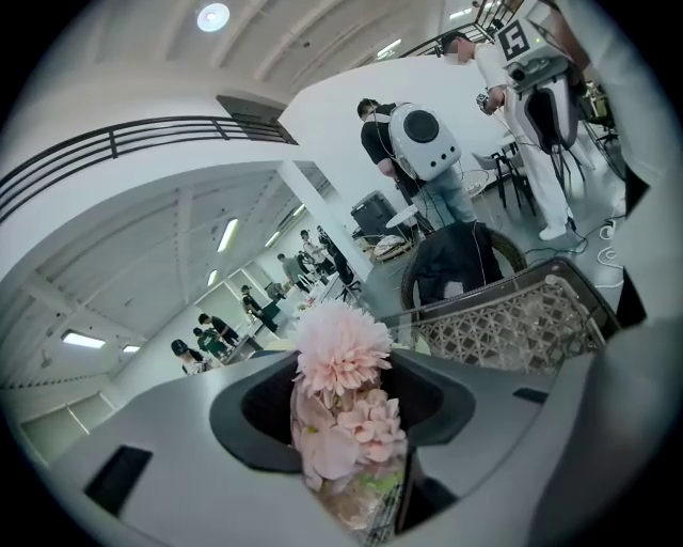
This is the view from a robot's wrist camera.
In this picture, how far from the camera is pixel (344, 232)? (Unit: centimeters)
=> Its depth is about 264.0 cm.
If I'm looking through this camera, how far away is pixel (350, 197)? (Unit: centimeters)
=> Roughly 297.8 cm from the viewpoint.
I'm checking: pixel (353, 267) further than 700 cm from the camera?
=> No.
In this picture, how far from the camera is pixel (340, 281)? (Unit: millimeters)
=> That's 2237 mm.
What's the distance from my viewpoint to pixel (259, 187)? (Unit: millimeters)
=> Depth: 2796 mm.
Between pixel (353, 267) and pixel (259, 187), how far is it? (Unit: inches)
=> 96.8 in or so.
